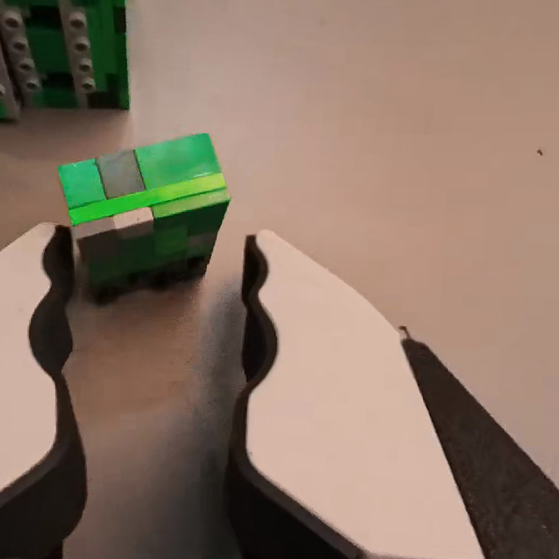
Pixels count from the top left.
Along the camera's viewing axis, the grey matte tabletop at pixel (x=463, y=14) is 8.1 inches out.
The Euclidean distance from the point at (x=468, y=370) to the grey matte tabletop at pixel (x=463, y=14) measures 4.8 inches.
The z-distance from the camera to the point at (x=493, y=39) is 8.0 inches.
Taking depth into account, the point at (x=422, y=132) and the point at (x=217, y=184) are 3.7 inches apart.
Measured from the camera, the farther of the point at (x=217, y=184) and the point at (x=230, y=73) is the point at (x=230, y=73).
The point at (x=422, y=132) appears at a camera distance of 7.3 inches.
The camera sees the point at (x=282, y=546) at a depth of 2.8 inches.
